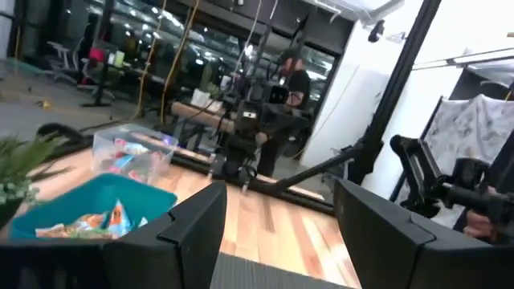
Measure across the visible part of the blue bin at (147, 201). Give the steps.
Actual size ≈ 18.4 cm
Opposite edges: (28, 211), (170, 193)
Size in pixels = √((170 − 28)² + (211 − 193)²) = 143 px
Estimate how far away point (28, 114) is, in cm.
295.1
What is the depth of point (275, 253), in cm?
49.8
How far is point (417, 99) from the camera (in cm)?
343.7
